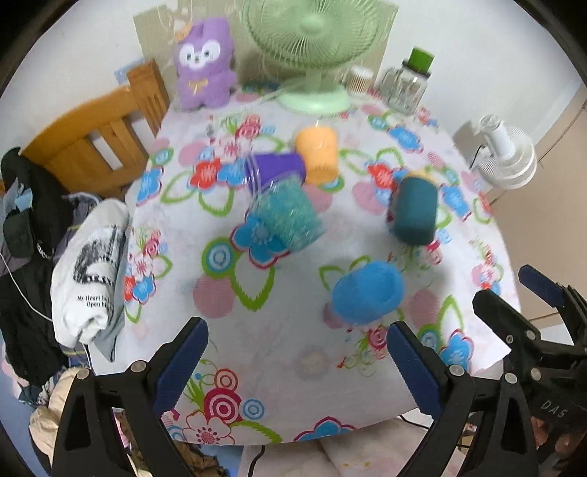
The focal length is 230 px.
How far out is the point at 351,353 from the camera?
0.257 metres

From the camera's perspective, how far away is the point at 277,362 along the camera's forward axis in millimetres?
249

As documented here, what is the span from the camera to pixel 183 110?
1.301ft

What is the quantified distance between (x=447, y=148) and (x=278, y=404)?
0.620 m

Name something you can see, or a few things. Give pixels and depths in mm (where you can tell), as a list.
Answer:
- glittery teal cup (287,217): 252 mm
- dark teal cup (415,210): 276 mm
- wooden chair (86,156)
- light blue cup (368,294): 203 mm
- purple cup (276,171): 270 mm
- flowered tablecloth (278,345): 257 mm

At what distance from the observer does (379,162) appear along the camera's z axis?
0.368 m

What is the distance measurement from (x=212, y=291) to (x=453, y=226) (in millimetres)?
408

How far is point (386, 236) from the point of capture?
31.5 cm

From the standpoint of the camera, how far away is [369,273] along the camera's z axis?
0.685 feet

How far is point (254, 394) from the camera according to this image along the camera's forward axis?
9.18 inches

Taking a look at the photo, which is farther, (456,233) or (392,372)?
(456,233)

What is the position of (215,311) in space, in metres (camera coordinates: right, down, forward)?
(-0.100, 0.070, 0.265)

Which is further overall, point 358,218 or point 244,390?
point 358,218

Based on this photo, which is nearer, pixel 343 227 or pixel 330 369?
pixel 330 369

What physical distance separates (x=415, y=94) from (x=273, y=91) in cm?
33.9

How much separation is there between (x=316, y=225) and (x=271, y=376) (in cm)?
18.8

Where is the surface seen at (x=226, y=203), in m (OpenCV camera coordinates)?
(-0.103, -0.077, 0.318)

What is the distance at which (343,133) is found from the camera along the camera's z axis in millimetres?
388
